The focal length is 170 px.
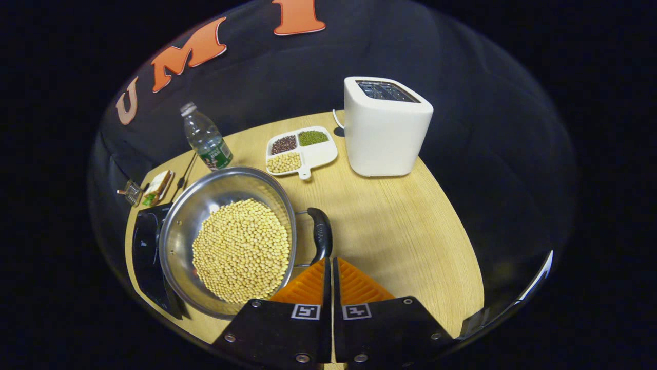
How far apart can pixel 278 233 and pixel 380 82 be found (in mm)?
342

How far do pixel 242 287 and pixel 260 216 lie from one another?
127 mm

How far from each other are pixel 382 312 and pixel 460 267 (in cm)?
21.1

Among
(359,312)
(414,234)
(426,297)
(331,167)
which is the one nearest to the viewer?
(359,312)

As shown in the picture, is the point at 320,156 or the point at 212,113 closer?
the point at 320,156

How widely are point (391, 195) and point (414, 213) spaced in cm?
5.0

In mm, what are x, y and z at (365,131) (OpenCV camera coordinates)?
(52, -101, 196)

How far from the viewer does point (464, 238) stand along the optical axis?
0.641 feet

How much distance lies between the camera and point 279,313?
0.061 meters

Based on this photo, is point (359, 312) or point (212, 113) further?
point (212, 113)

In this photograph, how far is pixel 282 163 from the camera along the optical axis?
11.90 inches

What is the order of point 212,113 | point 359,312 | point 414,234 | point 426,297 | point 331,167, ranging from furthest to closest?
point 212,113 > point 331,167 > point 414,234 > point 426,297 > point 359,312

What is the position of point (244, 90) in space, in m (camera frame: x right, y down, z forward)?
(-0.266, -0.412, 0.394)

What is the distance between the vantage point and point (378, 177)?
0.933 ft

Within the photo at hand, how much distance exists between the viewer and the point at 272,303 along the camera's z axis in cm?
6.8

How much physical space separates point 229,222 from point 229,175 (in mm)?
89

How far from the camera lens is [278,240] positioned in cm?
22.5

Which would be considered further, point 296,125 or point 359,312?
point 296,125

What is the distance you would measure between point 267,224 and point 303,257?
8.1 cm

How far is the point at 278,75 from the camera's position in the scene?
373mm

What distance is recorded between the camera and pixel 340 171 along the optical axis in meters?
0.300

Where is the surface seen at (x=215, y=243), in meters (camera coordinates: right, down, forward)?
(-0.182, 0.080, 0.229)

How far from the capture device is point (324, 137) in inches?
13.79
